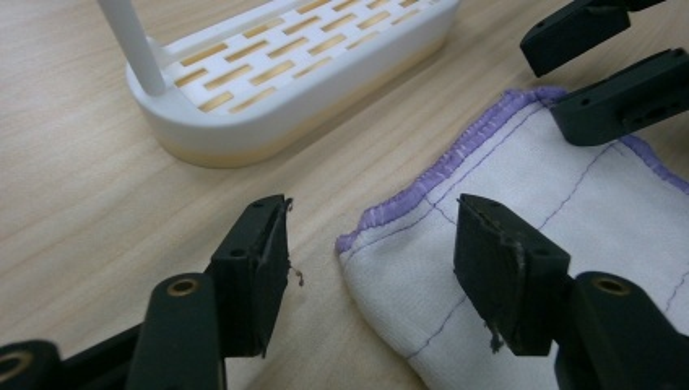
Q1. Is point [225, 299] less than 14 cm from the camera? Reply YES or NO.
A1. YES

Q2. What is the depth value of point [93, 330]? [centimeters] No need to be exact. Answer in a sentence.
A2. Measured from the camera, point [93, 330] is 10 cm away.

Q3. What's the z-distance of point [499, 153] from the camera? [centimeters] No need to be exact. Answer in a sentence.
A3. Point [499, 153] is at a depth of 14 cm.

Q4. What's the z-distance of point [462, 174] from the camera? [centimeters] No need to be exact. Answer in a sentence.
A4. In this image, the depth of point [462, 174] is roughly 13 cm.

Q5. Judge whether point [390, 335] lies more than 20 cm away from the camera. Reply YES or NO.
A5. NO

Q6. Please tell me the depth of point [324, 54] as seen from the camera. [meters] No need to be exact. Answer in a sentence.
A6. From the lens, point [324, 54] is about 0.16 m away.

